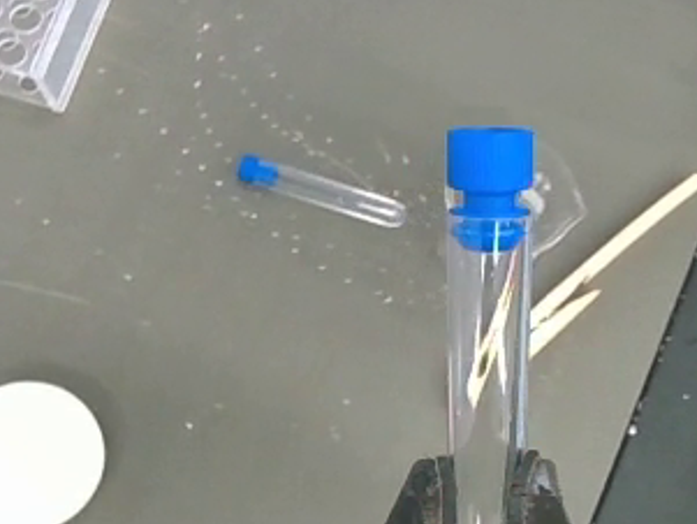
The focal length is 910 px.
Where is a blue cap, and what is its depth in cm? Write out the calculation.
Location: (489, 158)
Edge pixels: (490, 128), (490, 251)
Size in pixels = 251 − 128 = 123 px
Physical size ≈ 1.7 cm
Depth = focal length × physical size ÷ size in pixels = 910 × 1.7 ÷ 123 = 12.6 cm
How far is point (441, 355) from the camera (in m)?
0.45
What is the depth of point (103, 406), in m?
0.42
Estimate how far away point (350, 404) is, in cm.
43.5
